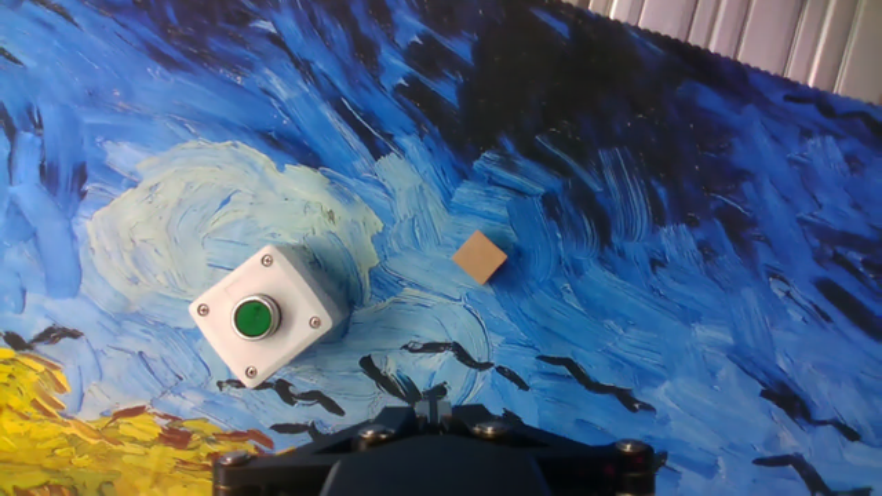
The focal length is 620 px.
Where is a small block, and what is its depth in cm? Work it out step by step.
Pixel: (478, 256)
Opposite edges: (466, 272), (493, 242)
Apparent span = √((493 − 466)² + (272 − 242)²) = 40 px
True span ≈ 2.9 cm
Distance = focal length × true span / apparent span = 620 × 2.9 / 40 = 45.0 cm
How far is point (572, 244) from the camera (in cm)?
47.8
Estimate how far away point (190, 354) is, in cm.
48.2
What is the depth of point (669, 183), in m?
0.477
